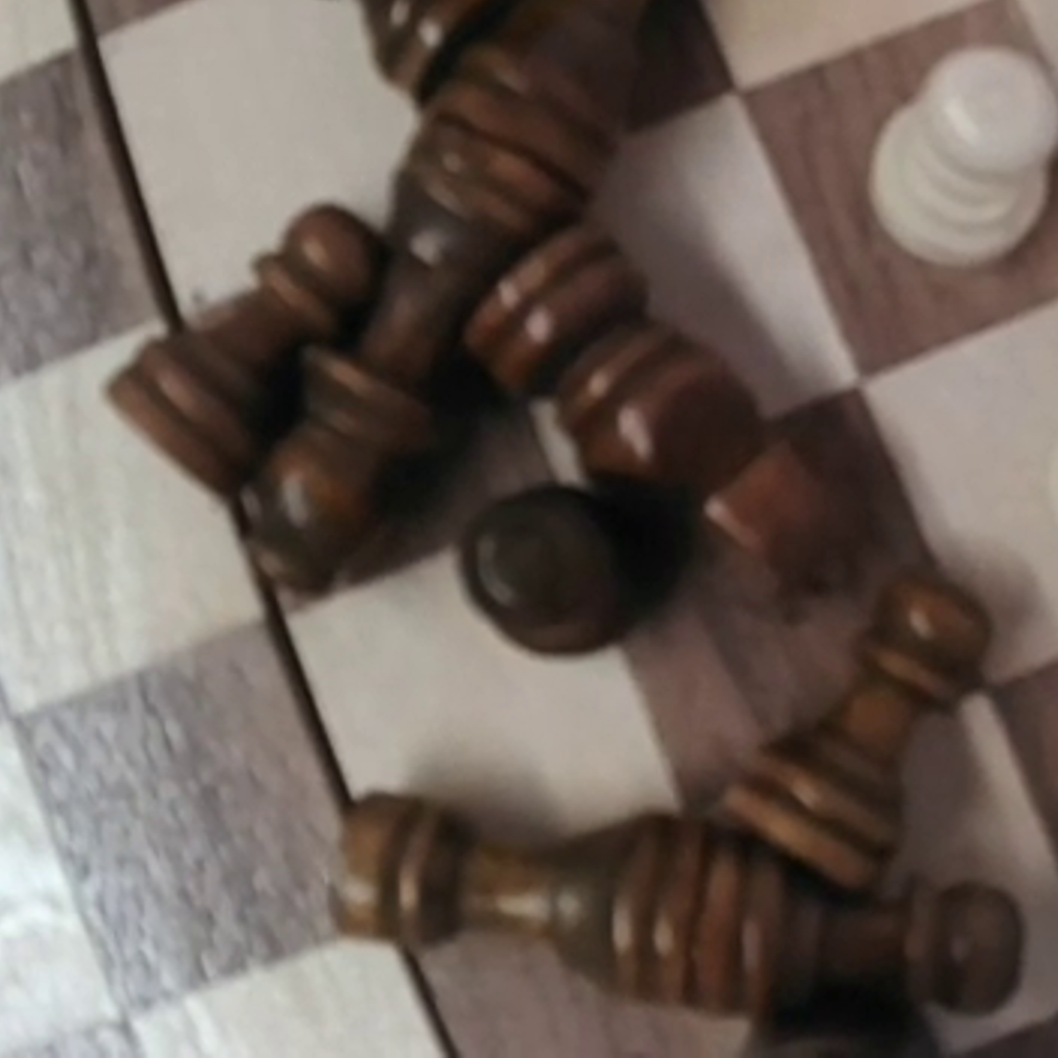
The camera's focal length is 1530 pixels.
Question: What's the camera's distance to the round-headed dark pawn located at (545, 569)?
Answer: 0.114 m

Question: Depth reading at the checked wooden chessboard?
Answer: 0.137 m

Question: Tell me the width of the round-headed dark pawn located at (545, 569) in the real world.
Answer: 0.012 m

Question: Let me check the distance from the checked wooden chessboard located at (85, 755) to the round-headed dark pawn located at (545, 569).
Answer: 0.058 m

